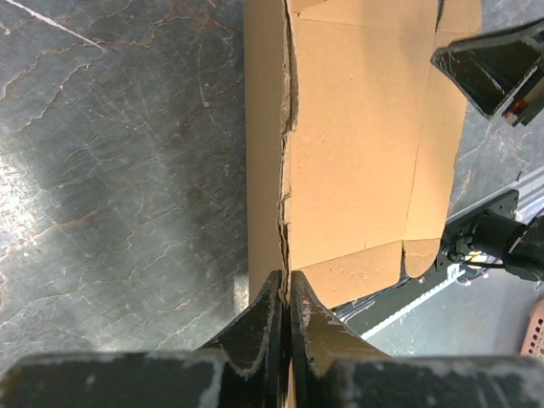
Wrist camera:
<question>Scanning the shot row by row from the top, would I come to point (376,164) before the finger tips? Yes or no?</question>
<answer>Yes.</answer>
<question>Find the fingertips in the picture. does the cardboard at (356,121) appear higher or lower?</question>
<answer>In the picture, the cardboard at (356,121) appears higher than the fingertips.</answer>
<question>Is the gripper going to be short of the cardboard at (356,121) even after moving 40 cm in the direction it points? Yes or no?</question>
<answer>No</answer>
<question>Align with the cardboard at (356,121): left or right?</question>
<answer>Right, no doubt.</answer>
